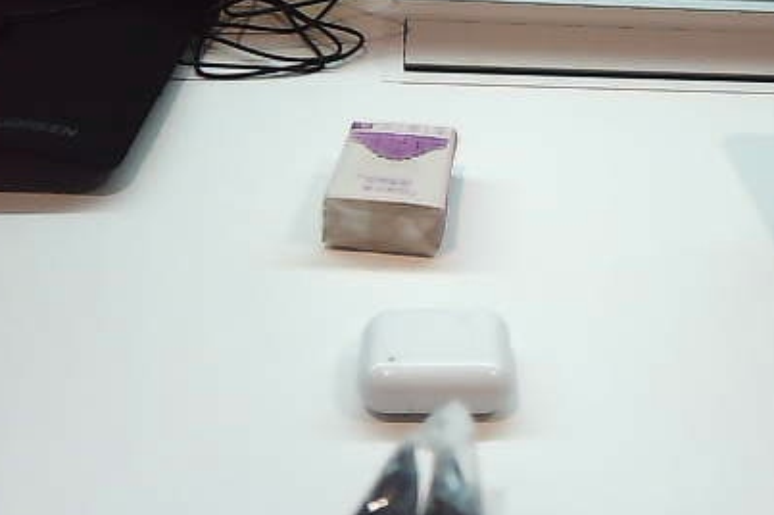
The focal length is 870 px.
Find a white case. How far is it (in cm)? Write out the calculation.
Position in the image: (435, 360)
Edges: (360, 364), (513, 364)
Apparent size = 513 - 360 = 153 px
Real size ≈ 5.5 cm
Depth = focal length × real size / apparent size = 870 × 5.5 / 153 = 31.3 cm
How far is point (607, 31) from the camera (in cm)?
65.1
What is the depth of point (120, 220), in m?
0.398
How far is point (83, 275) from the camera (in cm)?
36.2
